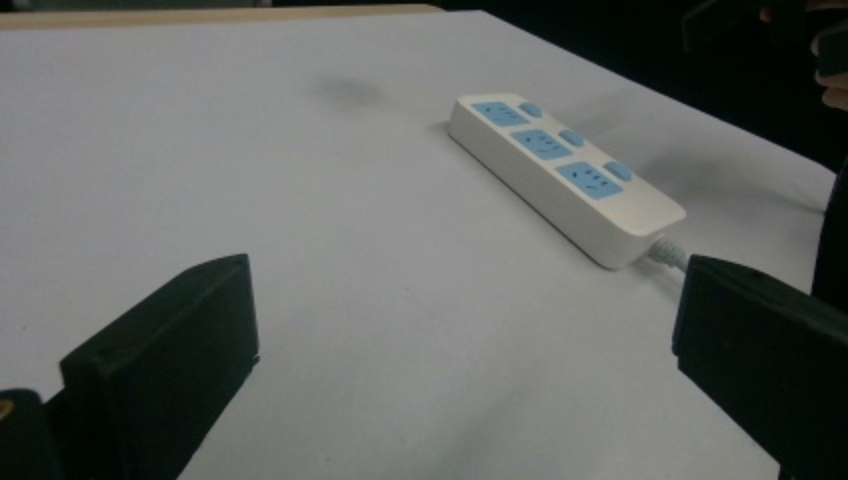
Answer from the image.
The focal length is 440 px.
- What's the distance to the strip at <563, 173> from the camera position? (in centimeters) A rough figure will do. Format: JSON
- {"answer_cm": 27}
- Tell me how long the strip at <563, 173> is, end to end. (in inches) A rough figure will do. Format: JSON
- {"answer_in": 6}
